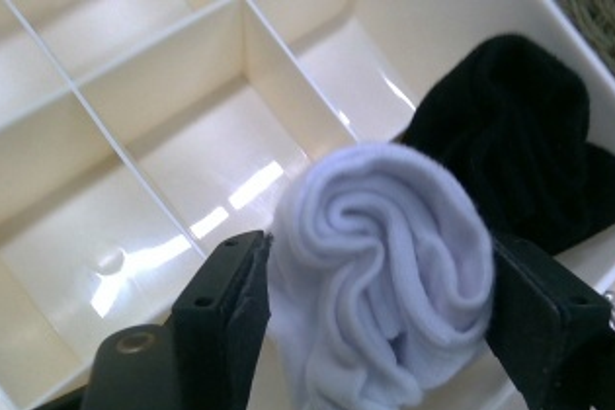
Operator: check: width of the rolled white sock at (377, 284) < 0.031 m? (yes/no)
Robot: no
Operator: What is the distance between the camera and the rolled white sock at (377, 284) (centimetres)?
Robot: Looks like 9.6 cm.
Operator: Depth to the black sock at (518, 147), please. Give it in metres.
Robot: Roughly 0.119 m.
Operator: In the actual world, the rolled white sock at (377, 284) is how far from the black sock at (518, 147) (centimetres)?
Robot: About 6.0 cm.
